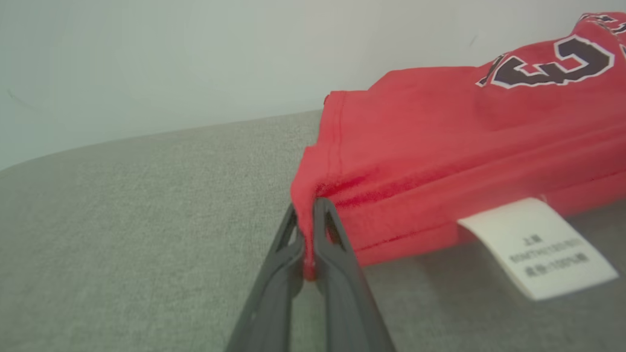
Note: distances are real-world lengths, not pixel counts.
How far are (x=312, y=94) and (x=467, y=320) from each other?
0.36 meters

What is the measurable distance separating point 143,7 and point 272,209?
1.083 ft

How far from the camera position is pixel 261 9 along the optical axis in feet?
1.15

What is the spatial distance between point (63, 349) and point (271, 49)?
0.36 m

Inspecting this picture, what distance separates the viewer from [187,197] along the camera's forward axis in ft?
0.56

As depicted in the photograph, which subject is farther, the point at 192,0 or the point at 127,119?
the point at 127,119

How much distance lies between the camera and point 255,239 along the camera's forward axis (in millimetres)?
138

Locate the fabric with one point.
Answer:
(462, 150)

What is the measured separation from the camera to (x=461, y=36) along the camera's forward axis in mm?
393

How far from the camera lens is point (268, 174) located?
0.18 m

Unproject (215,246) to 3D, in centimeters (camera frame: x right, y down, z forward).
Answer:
(-4.7, 3.4, 13.7)

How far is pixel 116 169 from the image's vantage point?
0.688 feet

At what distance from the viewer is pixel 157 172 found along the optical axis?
197 millimetres

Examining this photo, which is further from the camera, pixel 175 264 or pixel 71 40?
pixel 71 40

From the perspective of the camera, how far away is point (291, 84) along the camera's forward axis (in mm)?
404

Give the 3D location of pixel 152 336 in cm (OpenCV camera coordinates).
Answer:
(-6.3, 6.3, 10.5)

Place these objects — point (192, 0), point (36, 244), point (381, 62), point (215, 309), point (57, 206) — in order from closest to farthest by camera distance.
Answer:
1. point (215, 309)
2. point (36, 244)
3. point (57, 206)
4. point (192, 0)
5. point (381, 62)

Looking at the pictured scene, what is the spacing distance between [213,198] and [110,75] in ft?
1.06
